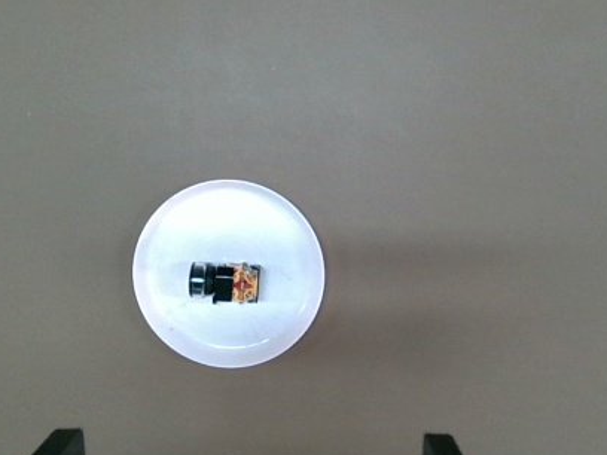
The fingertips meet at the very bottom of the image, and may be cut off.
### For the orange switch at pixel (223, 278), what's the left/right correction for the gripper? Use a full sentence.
The horizontal offset in the image from the tool tip to the orange switch at pixel (223, 278) is 5.4 cm left.

